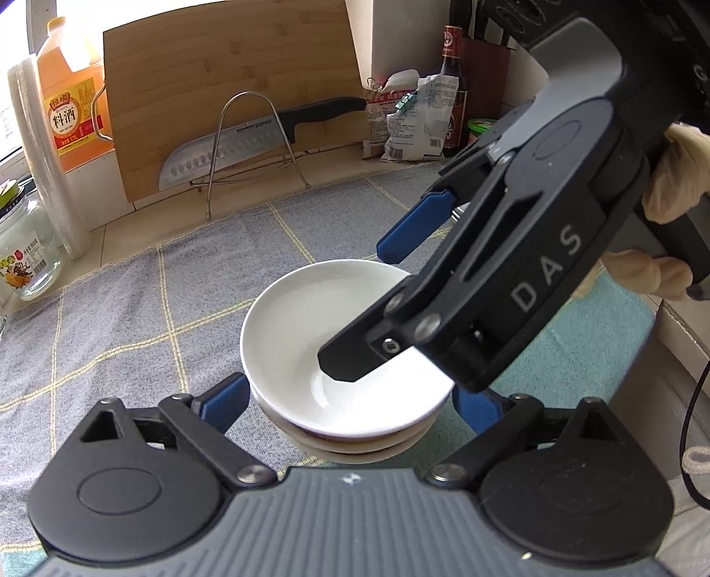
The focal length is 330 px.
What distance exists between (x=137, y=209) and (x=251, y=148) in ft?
0.721

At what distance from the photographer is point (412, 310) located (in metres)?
0.085

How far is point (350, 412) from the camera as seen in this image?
164mm

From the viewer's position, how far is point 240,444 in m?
0.204

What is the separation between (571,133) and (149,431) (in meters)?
0.149

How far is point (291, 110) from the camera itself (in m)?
0.378

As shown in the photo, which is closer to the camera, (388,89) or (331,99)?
(331,99)

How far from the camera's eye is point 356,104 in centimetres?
41.2

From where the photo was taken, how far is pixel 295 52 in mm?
365

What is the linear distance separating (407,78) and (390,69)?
4.6 centimetres

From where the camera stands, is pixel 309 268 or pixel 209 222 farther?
pixel 209 222

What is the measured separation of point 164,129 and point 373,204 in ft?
0.956

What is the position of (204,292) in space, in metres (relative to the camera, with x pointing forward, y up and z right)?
(0.306, 0.004, -0.146)

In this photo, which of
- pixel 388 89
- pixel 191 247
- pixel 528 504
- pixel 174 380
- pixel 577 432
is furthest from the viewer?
pixel 388 89

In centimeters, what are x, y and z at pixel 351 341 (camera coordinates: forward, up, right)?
(11.0, -1.5, 0.0)

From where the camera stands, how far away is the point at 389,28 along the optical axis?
0.439 metres

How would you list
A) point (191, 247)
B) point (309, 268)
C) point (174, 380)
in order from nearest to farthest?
point (309, 268) → point (174, 380) → point (191, 247)

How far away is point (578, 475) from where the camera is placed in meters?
0.049

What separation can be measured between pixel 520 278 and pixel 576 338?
283 mm

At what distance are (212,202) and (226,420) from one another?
1.295 feet

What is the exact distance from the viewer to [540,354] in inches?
10.13

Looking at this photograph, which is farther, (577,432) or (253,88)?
(253,88)

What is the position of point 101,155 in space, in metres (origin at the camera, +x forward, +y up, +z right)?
(0.345, 0.205, -0.363)
